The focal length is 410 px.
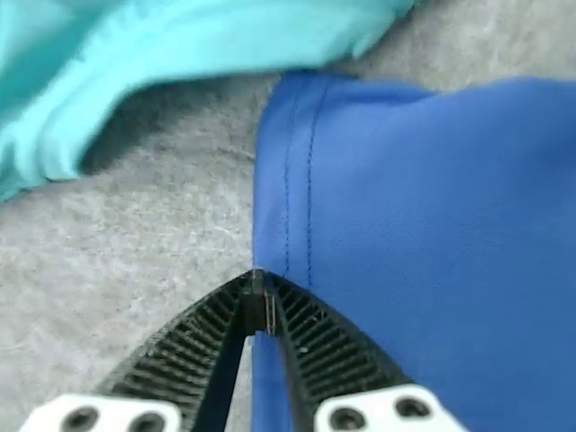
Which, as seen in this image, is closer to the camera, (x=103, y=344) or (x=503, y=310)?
(x=503, y=310)

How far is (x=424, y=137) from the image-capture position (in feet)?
0.403

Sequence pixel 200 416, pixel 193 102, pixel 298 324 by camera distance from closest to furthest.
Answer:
pixel 200 416, pixel 298 324, pixel 193 102

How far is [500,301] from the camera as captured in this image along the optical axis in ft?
0.395

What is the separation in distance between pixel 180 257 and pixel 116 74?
63 millimetres

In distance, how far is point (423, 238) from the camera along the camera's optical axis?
123 mm

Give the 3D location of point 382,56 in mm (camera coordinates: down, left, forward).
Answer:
(-52, -35, 137)

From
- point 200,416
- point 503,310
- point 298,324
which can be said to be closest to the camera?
point 200,416

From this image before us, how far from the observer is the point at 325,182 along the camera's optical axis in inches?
5.03

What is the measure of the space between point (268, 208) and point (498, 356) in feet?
0.266

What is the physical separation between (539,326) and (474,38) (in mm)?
91

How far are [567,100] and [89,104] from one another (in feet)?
0.440

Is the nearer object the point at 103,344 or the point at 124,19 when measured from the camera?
the point at 124,19

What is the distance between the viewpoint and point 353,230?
0.126 meters

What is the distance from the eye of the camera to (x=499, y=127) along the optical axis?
11.8 cm

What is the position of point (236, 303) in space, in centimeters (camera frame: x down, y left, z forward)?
(2.4, 1.1, 10.8)

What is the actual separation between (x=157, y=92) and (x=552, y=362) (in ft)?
0.497

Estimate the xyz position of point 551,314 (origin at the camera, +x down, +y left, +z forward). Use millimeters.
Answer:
(29, -79, 118)

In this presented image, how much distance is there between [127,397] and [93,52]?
94 millimetres

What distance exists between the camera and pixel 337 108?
129 mm

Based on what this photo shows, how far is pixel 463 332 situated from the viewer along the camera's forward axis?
122mm

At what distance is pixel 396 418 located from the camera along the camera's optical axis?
7.1 centimetres
